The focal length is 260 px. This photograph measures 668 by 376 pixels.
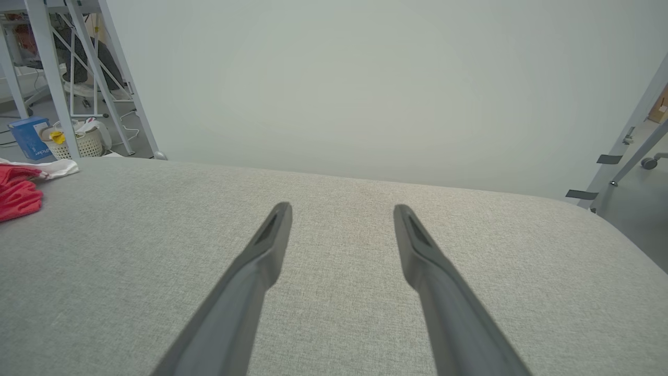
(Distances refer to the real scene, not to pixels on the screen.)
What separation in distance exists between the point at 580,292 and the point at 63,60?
274.6 centimetres

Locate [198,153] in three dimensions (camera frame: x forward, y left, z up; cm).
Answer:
(72.4, 38.2, 9.4)

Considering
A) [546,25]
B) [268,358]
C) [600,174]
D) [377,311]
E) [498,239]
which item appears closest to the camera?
[268,358]

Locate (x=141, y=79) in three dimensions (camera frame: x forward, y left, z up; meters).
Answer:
(0.645, 0.492, 0.275)

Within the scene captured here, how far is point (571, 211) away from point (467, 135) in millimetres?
221

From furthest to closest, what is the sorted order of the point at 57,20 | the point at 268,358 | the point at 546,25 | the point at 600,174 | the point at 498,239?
the point at 57,20 > the point at 600,174 > the point at 546,25 > the point at 498,239 > the point at 268,358

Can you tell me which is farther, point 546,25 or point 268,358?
point 546,25

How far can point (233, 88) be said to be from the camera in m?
0.60

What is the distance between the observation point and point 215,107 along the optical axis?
25.02 inches

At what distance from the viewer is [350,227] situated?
0.32 metres

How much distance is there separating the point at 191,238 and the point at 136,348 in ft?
0.38

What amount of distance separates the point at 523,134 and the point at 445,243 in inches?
14.30

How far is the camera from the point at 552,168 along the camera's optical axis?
0.53 meters

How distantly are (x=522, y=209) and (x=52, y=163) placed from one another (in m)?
0.74

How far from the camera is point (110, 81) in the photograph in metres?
1.97

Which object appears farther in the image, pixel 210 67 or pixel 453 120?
pixel 210 67

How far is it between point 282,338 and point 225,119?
57.8 centimetres

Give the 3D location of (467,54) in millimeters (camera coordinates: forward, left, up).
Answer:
(453, -240, 236)

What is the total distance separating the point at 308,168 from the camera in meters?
0.66

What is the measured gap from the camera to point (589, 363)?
7.68 inches

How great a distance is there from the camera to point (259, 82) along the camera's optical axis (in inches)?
22.62

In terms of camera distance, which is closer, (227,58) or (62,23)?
(227,58)

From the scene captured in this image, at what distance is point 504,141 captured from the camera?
519mm
